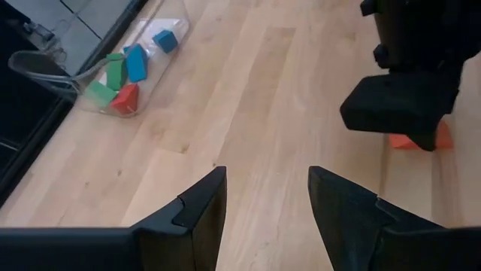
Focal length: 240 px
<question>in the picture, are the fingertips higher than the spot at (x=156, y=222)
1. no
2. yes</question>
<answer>2</answer>
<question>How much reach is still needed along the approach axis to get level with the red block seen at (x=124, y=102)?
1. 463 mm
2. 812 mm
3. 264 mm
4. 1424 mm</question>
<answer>3</answer>
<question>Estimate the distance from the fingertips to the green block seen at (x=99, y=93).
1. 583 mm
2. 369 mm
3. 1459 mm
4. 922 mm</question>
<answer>2</answer>
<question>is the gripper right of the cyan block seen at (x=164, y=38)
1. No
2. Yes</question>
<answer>2</answer>
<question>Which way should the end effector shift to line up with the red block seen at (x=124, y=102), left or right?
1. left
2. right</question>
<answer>1</answer>
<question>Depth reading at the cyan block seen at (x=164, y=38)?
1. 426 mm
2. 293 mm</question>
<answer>1</answer>
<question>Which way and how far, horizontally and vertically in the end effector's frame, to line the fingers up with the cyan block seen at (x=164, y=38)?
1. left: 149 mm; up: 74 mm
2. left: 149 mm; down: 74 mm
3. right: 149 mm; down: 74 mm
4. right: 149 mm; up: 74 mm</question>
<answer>1</answer>
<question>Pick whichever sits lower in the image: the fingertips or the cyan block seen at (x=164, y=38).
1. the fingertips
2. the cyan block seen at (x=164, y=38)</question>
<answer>1</answer>
